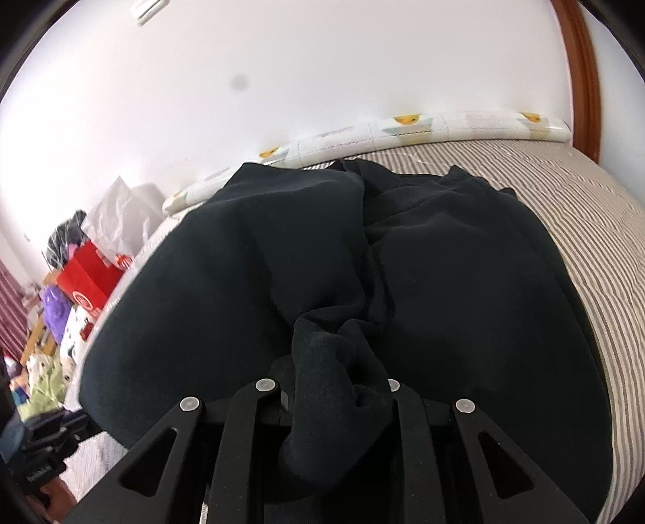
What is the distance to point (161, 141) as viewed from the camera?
0.416 meters

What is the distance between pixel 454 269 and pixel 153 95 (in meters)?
0.613

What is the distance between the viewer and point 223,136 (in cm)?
41.7

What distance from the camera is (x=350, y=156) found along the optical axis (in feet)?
1.269

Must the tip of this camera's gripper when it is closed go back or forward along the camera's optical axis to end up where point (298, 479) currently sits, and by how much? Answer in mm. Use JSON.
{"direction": "back", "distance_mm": 79}

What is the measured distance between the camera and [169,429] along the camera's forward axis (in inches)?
2.08

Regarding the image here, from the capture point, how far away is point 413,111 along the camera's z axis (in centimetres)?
35.4

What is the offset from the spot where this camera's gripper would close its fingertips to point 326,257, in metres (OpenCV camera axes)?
(0.000, -0.045, 0.001)

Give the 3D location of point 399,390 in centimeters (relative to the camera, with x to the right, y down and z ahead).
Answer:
(2.7, 4.1, 7.9)

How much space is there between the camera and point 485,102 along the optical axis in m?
0.306

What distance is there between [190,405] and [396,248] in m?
0.134

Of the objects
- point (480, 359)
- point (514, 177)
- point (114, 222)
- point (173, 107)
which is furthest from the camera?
point (114, 222)

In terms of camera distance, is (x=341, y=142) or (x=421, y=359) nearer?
(x=421, y=359)

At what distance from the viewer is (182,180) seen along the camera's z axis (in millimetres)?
496

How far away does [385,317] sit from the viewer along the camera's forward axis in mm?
127

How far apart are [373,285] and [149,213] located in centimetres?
62.2

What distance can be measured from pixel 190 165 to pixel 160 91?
0.199 meters

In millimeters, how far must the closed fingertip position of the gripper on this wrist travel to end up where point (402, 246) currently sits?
74

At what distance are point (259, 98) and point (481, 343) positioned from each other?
48.5cm

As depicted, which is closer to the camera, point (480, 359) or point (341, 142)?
point (480, 359)

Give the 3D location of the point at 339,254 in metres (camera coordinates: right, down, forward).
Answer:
(0.008, -0.011, 0.131)

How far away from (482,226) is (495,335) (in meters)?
0.077

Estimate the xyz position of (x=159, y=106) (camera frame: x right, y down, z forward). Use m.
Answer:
(-0.354, -0.361, 0.352)

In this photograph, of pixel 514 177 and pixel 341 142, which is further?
pixel 341 142

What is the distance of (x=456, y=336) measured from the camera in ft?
0.373

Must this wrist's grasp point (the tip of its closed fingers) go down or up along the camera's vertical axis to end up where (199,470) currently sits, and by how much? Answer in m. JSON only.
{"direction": "down", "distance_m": 0.019}

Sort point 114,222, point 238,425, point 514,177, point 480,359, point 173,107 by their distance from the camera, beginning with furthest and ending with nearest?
1. point 114,222
2. point 173,107
3. point 514,177
4. point 480,359
5. point 238,425
